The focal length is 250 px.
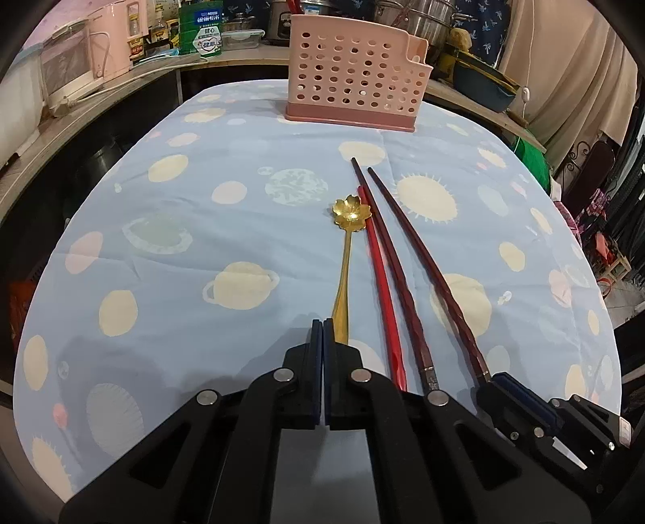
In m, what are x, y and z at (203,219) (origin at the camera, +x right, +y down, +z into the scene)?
(-0.089, -0.031, 0.168)

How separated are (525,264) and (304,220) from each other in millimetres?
213

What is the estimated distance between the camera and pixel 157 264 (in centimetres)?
14.1

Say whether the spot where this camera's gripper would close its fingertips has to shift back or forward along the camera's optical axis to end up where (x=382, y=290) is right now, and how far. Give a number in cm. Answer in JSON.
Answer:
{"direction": "forward", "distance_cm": 1.9}

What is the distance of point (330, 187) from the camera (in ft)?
0.668

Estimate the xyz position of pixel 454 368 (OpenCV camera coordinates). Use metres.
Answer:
(0.079, 0.064, 0.125)

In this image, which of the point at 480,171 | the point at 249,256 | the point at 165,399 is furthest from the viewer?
the point at 480,171

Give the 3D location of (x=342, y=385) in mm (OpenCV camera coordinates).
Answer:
(7, 43, 77)

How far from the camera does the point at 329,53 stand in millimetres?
211

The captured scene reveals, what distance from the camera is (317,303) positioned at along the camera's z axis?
0.465ft

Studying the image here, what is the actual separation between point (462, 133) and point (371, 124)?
20.8 centimetres

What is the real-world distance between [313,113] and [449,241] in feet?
0.752

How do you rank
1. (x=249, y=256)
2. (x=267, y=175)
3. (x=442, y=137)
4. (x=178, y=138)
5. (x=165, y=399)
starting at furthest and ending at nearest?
1. (x=442, y=137)
2. (x=178, y=138)
3. (x=267, y=175)
4. (x=249, y=256)
5. (x=165, y=399)

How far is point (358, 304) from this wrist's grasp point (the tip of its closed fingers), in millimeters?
27

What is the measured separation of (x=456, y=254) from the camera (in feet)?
0.580

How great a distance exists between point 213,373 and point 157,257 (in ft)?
0.299

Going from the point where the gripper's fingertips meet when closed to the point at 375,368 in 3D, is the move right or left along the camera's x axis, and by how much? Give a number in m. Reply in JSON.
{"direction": "right", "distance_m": 0.028}

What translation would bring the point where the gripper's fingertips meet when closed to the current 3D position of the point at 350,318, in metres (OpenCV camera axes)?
(0.016, -0.002, 0.008)

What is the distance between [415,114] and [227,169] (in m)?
0.264

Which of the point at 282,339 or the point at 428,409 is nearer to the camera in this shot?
the point at 428,409

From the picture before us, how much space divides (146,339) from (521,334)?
0.845ft

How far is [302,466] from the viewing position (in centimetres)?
8.8

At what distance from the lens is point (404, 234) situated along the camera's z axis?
0.181 meters

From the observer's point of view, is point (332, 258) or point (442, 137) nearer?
point (332, 258)

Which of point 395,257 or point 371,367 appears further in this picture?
point 395,257

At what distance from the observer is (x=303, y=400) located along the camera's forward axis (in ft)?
0.231

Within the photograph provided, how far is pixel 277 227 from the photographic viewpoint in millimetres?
171
